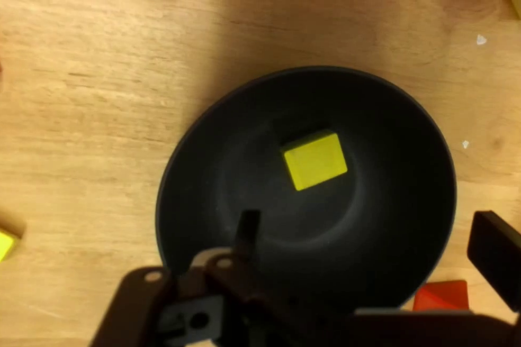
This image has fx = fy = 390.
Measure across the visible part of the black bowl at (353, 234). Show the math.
True span ≈ 15.7 cm
Edges: (175, 151), (453, 212)
Span in the image = √((453 - 175)² + (212 - 151)²) = 285 px
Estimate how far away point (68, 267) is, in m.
0.268
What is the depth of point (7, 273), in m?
0.262
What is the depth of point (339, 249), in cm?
27.8
